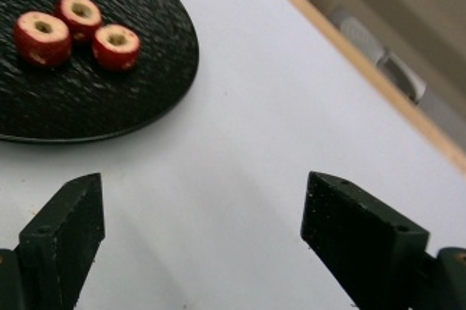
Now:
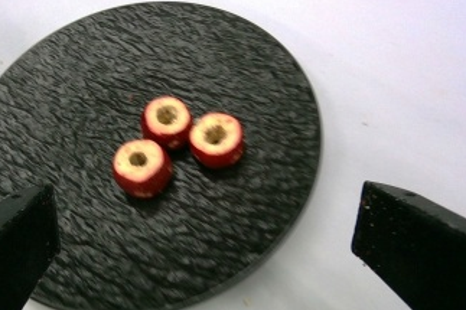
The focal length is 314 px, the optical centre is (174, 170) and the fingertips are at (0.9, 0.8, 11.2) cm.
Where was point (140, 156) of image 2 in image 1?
[46, 26]
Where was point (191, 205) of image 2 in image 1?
[76, 86]
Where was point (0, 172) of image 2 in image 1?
out of view
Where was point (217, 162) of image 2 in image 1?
[111, 59]
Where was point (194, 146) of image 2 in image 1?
[96, 40]
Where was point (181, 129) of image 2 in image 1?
[90, 24]
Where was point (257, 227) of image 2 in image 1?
[127, 113]
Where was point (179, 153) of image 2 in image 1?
[79, 51]
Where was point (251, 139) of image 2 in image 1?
[143, 62]
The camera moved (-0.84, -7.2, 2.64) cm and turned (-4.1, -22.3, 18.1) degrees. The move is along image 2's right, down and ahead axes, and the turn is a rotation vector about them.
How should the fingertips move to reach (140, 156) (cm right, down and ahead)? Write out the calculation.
Match in image 1: (46, 26)
Lens distortion: small
Corrected for the turn = (46, 26) rotated by (4.1, 22.3, -18.1) degrees = (133, 40)
Disparity in y = 40 − 156 = -116 px
Pixels from centre = 40 − 170 = -130 px
Depth = (focal length × move down − pixels from centre × move ahead) / disparity = (314 × (-7.2) − (-130) × 2.64) / (-116) = (-2260.8 − (-343.2)) / (-116) = -1917.6 / (-116) = 16.5 cm
Right of the camera = (x − centre x) × depth / focal length = (140 − 174) × 16.5 / 314 = -1.8 cm
Down from the camera = (y − centre y) × depth / focal length = (156 − 170) × 16.5 / 314 = -0.7 cm
From the fingertips = (right, down, depth) − fingertips = (-1.8, -0.7, 16.5) − (0.9, 0.8, 11.2) = (-2.7, -1.5, 5.3) cm
Is that point where the fingertips would close? no
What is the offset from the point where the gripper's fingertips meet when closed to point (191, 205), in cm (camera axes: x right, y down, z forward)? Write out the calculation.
Match in image 1: (76, 86)
Lens distortion: small
Corrected for the turn = (76, 86) rotated by (4.1, 22.3, -18.1) degrees = (175, 82)
Disparity in y = 82 − 205 = -123 px
Pixels from centre = 82 − 170 = -88 px
Depth = (focal length × move down − pixels from centre × move ahead) / disparity = (314 × (-7.2) − (-88) × 2.64) / (-123) = (-2260.8 − (-232.32)) / (-123) = -2028.48 / (-123) = 16.5 cm
Right of the camera = (x − centre x) × depth / focal length = (191 − 174) × 16.5 / 314 = 0.9 cm
Down from the camera = (y − centre y) × depth / focal length = (205 − 170) × 16.5 / 314 = 1.8 cm
From the fingertips = (right, down, depth) − fingertips = (0.9, 1.8, 16.5) − (0.9, 0.8, 11.2) = (0.0, 1.0, 5.3) cm
Is that point where the fingertips would close? no
